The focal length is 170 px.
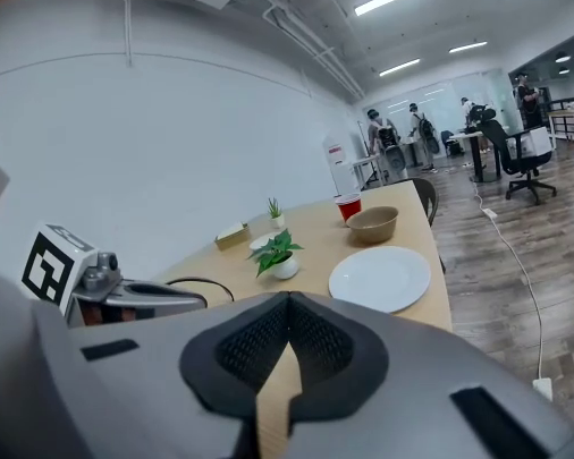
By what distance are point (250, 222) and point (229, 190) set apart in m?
0.276

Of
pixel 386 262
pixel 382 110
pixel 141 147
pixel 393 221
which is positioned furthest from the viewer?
pixel 382 110

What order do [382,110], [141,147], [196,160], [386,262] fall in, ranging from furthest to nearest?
[382,110]
[196,160]
[141,147]
[386,262]

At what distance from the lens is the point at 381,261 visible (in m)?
0.281

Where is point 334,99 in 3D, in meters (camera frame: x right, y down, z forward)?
(1.139, -3.144, 3.344)

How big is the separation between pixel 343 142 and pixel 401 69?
11.521 ft

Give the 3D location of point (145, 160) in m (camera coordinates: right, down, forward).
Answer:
(-0.781, -0.358, 0.735)

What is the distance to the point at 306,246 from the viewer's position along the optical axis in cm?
46.9

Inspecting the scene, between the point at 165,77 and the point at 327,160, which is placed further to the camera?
the point at 327,160

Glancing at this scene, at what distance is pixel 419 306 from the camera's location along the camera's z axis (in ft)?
0.569

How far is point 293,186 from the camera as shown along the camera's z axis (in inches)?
68.24

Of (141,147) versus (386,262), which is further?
(141,147)

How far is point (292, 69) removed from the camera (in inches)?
81.61

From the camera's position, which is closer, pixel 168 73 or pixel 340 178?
pixel 168 73

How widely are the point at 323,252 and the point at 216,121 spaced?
127.3 cm

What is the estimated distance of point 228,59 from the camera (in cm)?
118.1

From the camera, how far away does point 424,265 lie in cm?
22.3

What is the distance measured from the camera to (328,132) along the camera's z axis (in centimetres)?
267.4

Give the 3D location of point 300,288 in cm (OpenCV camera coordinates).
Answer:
(2.4, 11.1, 31.3)

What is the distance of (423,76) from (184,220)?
6.375 meters

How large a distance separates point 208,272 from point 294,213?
51.4 centimetres

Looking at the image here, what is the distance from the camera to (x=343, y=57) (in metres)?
2.901

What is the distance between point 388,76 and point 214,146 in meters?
5.874
